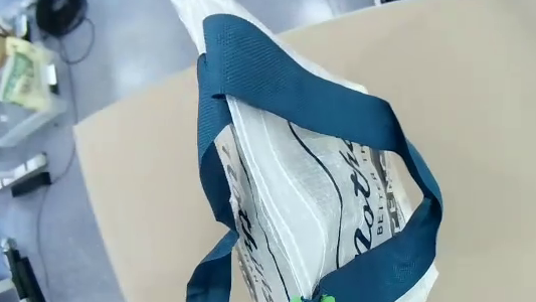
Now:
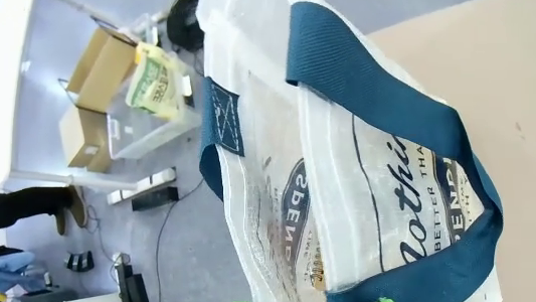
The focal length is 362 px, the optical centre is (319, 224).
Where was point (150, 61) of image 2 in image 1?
[18, 56]
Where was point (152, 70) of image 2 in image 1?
[20, 65]
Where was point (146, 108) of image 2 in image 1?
[16, 102]
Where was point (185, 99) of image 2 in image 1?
[51, 87]
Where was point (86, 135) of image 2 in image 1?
out of view
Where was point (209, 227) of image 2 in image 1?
[81, 207]
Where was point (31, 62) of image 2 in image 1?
out of view
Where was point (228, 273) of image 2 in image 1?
[102, 249]
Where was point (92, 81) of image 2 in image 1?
out of view
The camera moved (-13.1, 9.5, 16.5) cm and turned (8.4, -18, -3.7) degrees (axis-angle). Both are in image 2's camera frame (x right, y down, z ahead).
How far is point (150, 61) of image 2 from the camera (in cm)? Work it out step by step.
Same point in image 1: (18, 56)
Lens distortion: too large to triangulate
Depth by eye ≈ 135.7 cm
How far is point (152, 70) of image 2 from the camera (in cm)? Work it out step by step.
Same point in image 1: (20, 65)
Lens distortion: too large to triangulate
Depth by eye ≈ 137.0 cm
